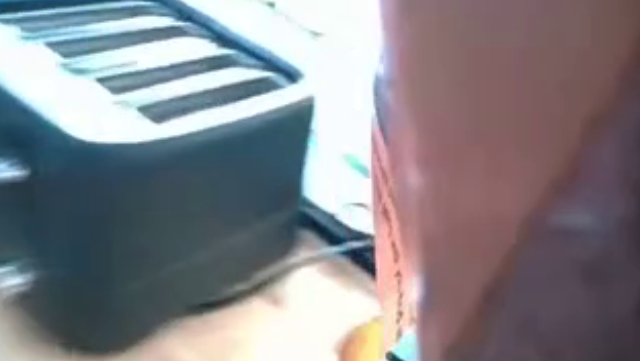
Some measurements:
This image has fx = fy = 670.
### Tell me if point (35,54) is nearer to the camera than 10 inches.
no

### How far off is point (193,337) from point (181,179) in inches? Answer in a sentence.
Measured in 3D, the distance from point (181,179) to point (193,337) is 5.3 inches.

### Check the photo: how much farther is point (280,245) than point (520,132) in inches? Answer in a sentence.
Taking point (520,132) as the reference, point (280,245) is farther away by 21.6 inches.

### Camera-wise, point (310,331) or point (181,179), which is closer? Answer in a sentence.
Out of point (310,331) and point (181,179), closest to the camera is point (181,179).

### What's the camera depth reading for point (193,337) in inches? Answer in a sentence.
The camera depth at point (193,337) is 20.9 inches.

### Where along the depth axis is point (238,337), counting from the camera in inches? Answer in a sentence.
The estimated depth of point (238,337) from the camera is 21.2 inches.

